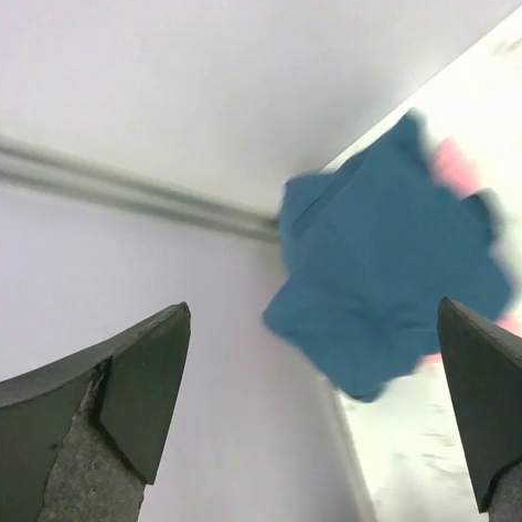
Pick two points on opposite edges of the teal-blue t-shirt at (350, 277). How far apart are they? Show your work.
True size ≈ 22.4 cm
Edges: (271, 329), (480, 193)
Size in pixels = sqrt((480 - 271)^2 + (329 - 193)^2) = 249 px
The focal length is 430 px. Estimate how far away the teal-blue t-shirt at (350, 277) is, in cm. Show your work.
Distance = focal length * true size / size in pixels = 430 * 22.4 / 249 = 38.7 cm
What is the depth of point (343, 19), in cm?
36.3
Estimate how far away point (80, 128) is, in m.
0.38
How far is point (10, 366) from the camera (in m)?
0.31
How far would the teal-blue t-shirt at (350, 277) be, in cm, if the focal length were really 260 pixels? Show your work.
Distance = focal length * true size / size in pixels = 260 * 22.4 / 249 = 23.4 cm
